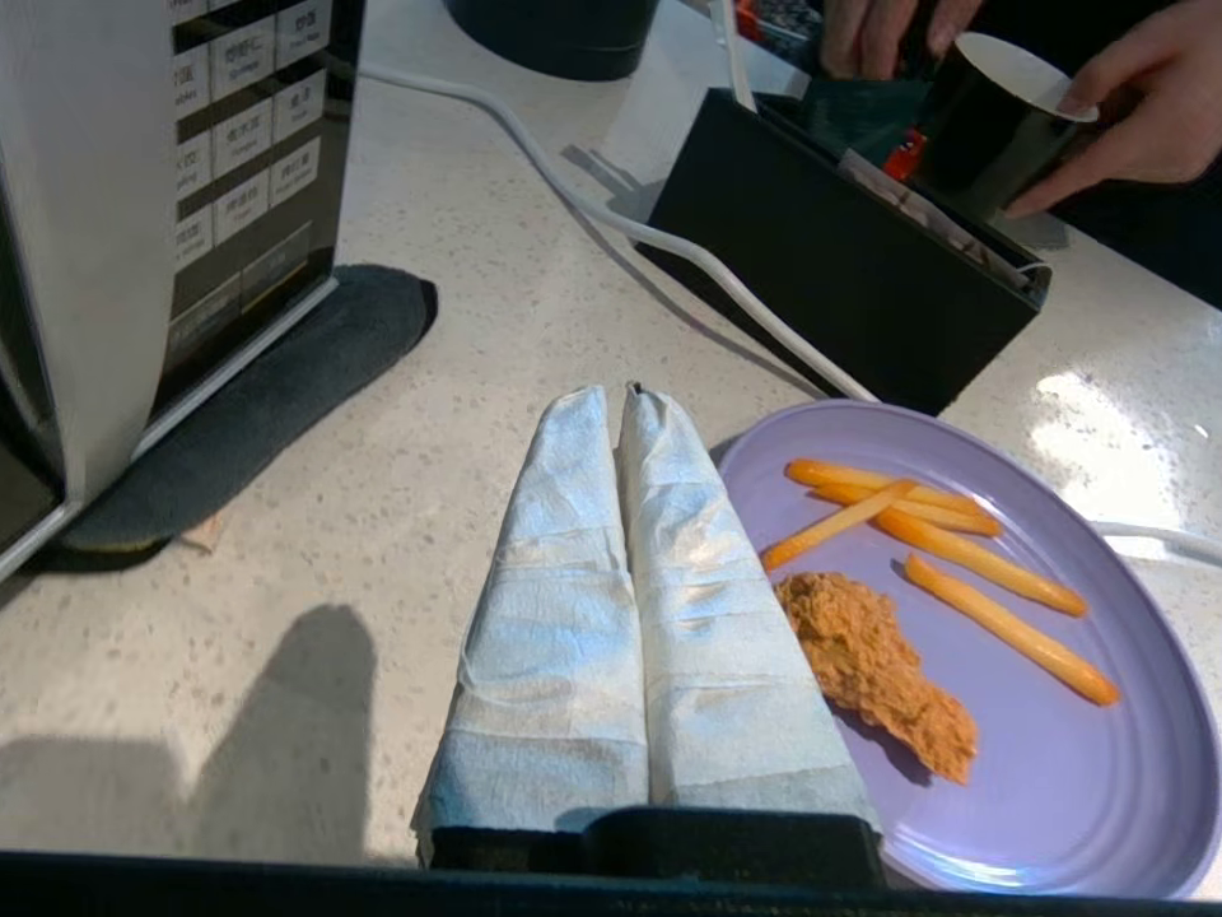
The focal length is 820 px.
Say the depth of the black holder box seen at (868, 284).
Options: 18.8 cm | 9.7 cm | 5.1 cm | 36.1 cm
36.1 cm
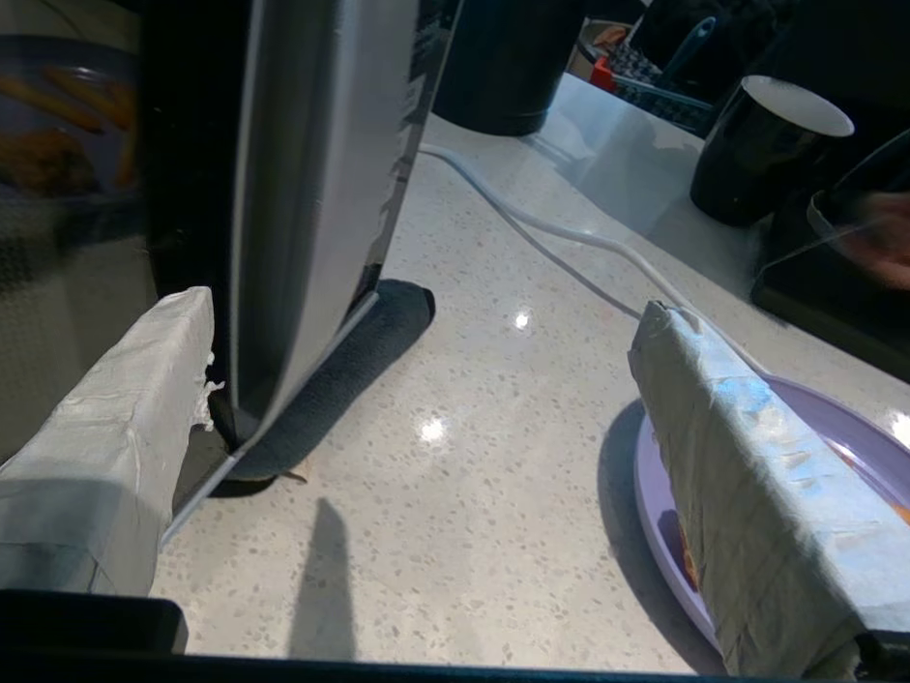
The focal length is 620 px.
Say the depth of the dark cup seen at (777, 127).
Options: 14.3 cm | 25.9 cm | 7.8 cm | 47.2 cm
47.2 cm
